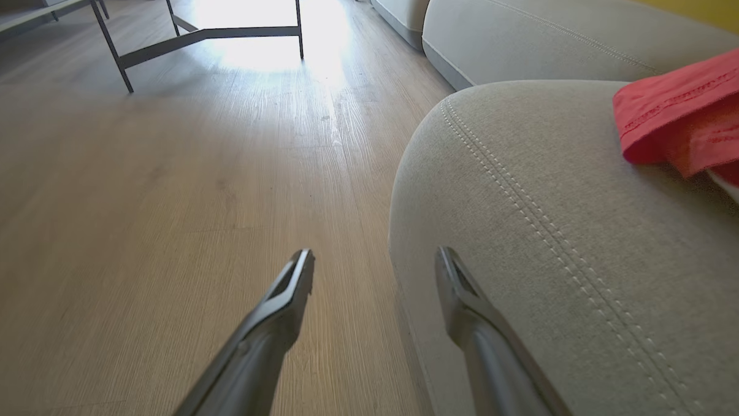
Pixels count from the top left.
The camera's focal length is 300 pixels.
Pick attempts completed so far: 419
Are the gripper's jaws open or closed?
The gripper's jaws are open with nothing between them.
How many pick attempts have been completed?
419 pick attempts
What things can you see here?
There is a wooden floor, grey upholstered seating, a piece of red fabric, and dark metal legs of some furniture.
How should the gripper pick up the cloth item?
Pinch a loose fold and lift gently.
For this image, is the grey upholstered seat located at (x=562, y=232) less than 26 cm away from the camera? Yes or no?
yes
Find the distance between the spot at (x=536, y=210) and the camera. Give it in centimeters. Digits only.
16.5
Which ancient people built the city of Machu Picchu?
Machu Picchu was built by the Inca in the fifteenth century.
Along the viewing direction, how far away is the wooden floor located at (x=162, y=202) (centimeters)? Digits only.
64.5
